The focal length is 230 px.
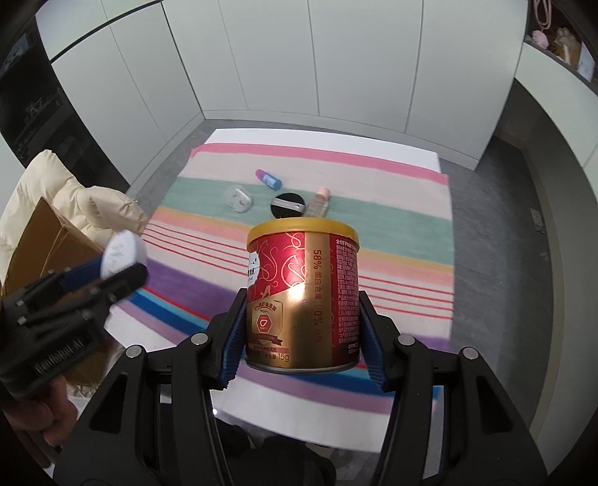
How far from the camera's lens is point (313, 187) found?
391 mm

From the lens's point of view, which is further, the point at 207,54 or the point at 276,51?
the point at 207,54

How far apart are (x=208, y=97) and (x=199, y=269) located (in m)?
1.43

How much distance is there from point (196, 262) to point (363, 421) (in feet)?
1.10

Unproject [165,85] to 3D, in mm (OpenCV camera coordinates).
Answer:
(-833, -930, 1011)

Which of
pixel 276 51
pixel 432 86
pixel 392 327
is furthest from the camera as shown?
pixel 276 51

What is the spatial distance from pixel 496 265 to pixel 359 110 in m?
0.97

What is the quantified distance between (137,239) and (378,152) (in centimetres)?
42.9

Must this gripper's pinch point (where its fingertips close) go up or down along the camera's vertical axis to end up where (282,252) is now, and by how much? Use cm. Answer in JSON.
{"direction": "up", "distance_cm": 3.0}

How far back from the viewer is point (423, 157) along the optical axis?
0.40 meters

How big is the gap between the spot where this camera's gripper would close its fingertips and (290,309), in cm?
4.7

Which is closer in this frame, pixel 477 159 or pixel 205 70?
pixel 477 159

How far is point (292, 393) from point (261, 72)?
1.33 m

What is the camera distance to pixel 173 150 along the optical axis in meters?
1.31

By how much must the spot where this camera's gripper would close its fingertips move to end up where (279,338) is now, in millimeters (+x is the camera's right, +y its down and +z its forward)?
(-9, 3, -48)

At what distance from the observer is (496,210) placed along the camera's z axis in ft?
2.69

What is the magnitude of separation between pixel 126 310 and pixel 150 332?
0.249 feet

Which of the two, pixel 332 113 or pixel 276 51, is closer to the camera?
pixel 276 51

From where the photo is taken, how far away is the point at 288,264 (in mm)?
88

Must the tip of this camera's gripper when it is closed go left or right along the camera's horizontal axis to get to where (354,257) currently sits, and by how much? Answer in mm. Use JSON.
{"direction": "right", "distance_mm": 23}

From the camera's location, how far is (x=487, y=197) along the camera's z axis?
862 millimetres

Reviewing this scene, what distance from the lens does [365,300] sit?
0.10 m

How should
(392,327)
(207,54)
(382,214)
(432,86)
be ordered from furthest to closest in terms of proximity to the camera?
(207,54), (432,86), (382,214), (392,327)

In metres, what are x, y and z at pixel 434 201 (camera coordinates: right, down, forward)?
(0.234, -0.060, 0.350)

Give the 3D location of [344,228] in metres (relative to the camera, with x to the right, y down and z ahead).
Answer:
(0.019, -0.003, 0.098)

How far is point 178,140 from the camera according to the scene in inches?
51.97

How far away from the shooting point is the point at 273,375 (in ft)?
0.82
